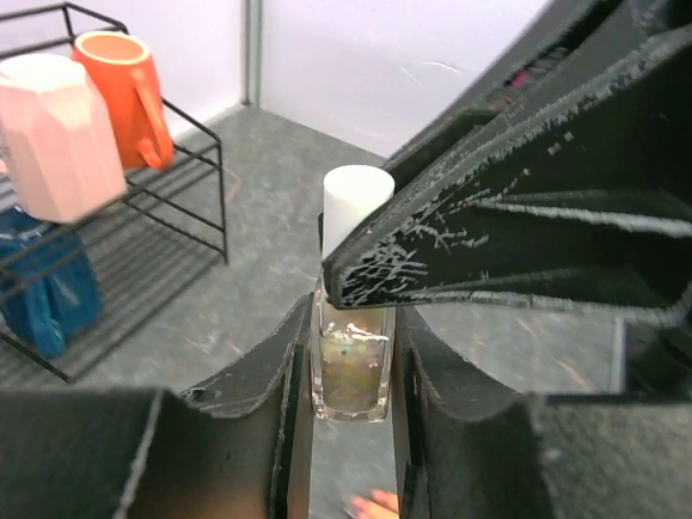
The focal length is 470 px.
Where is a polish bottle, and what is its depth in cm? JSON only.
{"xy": [351, 341], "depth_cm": 11.2}
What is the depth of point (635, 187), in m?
0.10
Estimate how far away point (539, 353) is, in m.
0.55
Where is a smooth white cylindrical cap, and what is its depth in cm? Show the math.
Position in the image: (357, 189)
Edge pixels: (324, 181), (361, 221)
Apparent size = √((361 − 324)² + (221 − 181)²) = 54 px
True size ≈ 1.2 cm
Depth = focal length × true size ÷ apparent size = 470 × 1.2 ÷ 54 = 10.4 cm
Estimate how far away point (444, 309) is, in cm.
57.5
